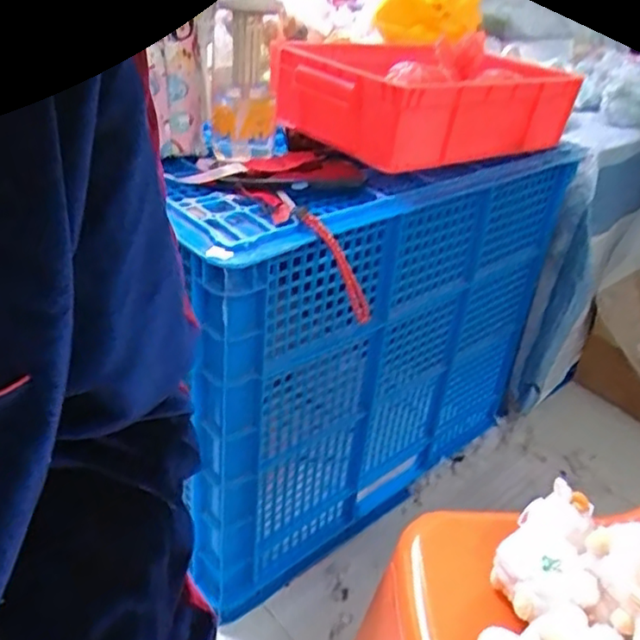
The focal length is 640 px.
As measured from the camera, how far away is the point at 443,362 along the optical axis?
922 mm

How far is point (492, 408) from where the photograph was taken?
1.143 meters

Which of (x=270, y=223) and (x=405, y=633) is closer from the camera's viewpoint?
(x=405, y=633)

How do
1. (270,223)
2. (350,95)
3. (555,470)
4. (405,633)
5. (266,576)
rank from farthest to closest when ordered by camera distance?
(555,470)
(266,576)
(350,95)
(270,223)
(405,633)

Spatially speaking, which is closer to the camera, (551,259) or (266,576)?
(266,576)

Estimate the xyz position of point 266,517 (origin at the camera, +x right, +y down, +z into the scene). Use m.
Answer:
(-0.068, 0.247, 0.806)

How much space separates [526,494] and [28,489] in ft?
3.341

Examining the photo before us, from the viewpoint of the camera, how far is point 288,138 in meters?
0.829

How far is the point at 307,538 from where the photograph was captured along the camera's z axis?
89.3cm

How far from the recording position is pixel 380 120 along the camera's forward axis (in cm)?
68.8

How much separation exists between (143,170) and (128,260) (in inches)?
1.43

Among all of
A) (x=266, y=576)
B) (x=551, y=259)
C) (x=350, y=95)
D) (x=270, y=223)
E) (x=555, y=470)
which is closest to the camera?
(x=270, y=223)

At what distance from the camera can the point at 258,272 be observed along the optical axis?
1.928 ft

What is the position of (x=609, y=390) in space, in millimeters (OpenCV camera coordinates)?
(558, 136, 1237)

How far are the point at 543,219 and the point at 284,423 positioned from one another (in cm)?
49.7

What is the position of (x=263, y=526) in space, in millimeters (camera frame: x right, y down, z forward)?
(-72, 262, 813)

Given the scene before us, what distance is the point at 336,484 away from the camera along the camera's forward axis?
34.51 inches

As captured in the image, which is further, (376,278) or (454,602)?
(376,278)

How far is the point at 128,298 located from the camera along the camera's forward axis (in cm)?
26.4

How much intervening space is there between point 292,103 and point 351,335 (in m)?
0.297

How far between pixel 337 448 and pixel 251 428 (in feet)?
0.621

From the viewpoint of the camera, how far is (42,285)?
21.5 centimetres

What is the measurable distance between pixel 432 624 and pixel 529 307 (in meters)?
0.650
